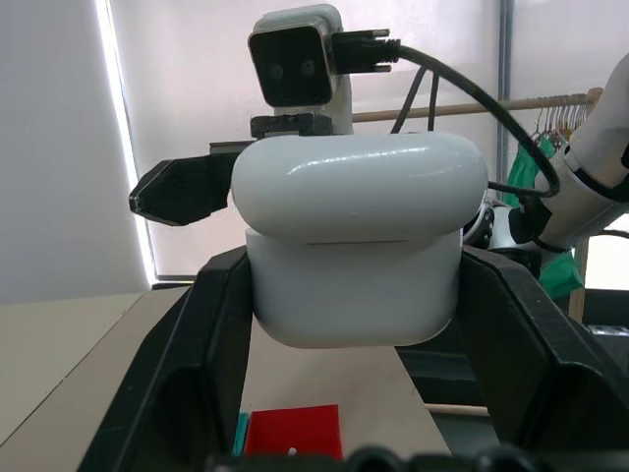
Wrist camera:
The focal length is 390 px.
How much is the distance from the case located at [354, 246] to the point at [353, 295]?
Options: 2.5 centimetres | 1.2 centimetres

1.2 centimetres

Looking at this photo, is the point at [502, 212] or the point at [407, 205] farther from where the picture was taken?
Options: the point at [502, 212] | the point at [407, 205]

the point at [502, 212]

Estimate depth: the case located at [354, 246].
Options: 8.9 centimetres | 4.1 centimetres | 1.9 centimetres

8.9 centimetres

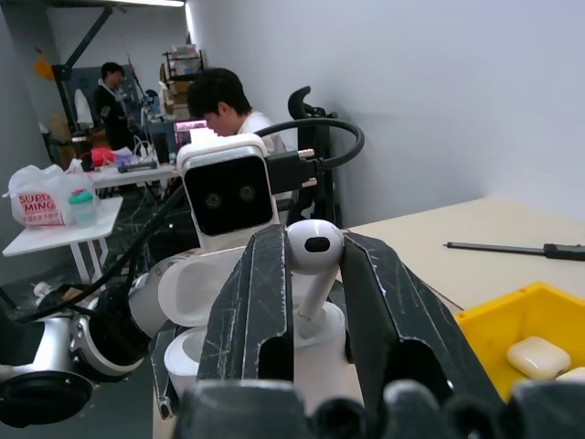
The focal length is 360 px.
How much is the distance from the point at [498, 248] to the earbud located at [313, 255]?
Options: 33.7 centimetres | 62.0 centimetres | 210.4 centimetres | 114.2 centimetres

62.0 centimetres

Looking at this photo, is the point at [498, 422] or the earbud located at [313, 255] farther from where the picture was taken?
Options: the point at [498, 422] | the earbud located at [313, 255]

the earbud located at [313, 255]

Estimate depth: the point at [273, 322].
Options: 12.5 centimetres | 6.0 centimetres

6.0 centimetres

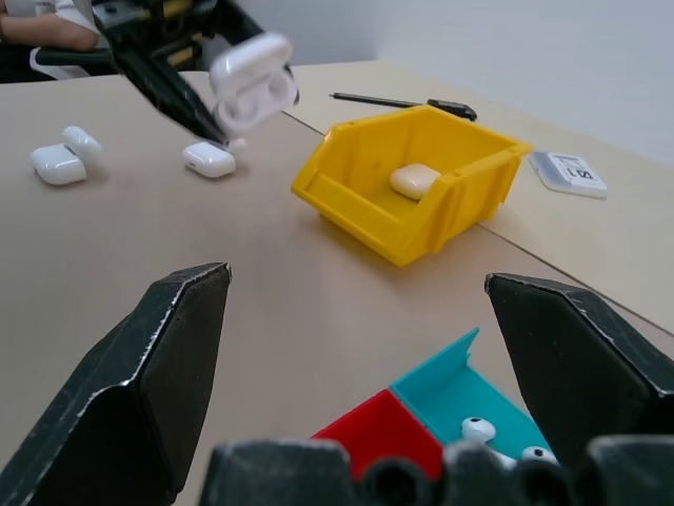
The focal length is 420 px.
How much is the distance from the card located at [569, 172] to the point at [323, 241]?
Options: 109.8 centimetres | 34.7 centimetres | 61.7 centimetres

34.7 centimetres

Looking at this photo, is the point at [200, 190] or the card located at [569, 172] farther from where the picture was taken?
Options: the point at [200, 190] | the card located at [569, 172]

the card located at [569, 172]

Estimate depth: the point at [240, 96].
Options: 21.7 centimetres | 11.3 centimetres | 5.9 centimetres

21.7 centimetres

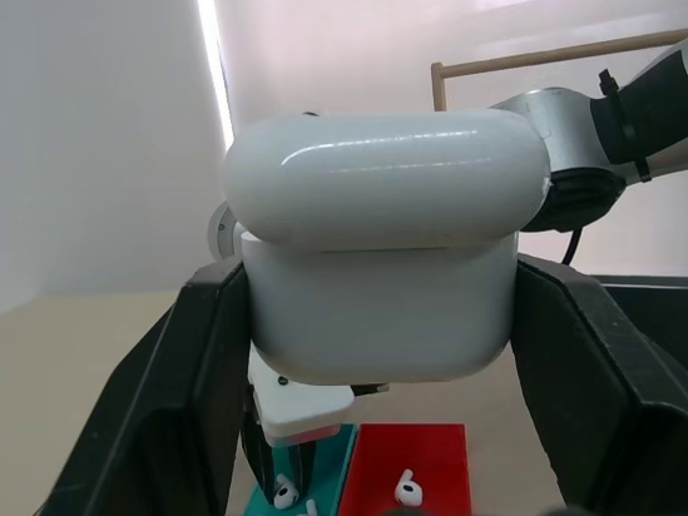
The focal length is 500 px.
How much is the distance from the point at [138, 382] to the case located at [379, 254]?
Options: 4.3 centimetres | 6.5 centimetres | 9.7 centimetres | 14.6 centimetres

4.3 centimetres

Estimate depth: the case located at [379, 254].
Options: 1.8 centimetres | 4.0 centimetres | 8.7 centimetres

8.7 centimetres

